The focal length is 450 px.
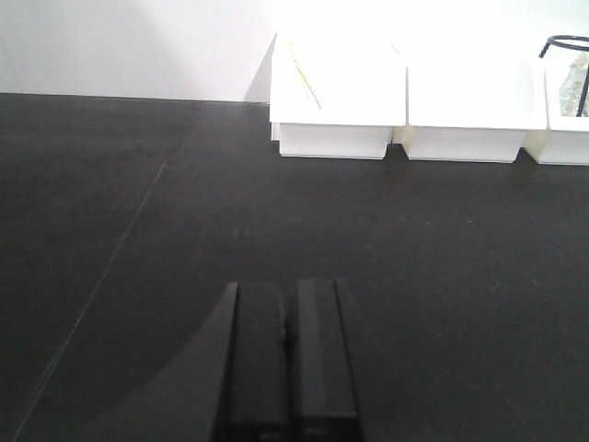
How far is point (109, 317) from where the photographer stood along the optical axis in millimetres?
325

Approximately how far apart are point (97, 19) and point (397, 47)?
0.451m

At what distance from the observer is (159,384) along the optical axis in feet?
0.244

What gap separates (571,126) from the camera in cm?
51.8

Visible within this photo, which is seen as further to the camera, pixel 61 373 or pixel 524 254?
pixel 524 254

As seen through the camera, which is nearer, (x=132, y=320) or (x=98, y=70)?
(x=132, y=320)

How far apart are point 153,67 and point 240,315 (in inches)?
27.54

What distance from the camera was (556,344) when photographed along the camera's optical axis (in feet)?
1.046

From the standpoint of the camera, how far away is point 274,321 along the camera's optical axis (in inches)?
3.75

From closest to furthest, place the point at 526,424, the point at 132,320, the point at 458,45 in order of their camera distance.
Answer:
1. the point at 526,424
2. the point at 132,320
3. the point at 458,45

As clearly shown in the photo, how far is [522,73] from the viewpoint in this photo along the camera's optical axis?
1.820 feet

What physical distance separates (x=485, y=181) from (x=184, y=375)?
510mm

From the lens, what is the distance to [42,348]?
11.81 inches

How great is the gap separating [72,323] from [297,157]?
324mm

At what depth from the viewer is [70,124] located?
0.632 m

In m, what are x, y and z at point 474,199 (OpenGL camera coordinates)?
(0.199, 0.002, -0.485)

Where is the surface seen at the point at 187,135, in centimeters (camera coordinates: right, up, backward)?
(-13.2, 8.8, -61.0)

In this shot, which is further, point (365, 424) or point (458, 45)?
point (458, 45)

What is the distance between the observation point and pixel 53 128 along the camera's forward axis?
0.620 metres

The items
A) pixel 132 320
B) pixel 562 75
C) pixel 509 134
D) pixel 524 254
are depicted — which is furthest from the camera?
pixel 562 75

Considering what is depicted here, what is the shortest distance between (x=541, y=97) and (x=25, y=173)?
58.9 cm

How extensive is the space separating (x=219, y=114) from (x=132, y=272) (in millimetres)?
369

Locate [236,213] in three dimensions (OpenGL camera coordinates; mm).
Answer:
(-48, -12, -447)
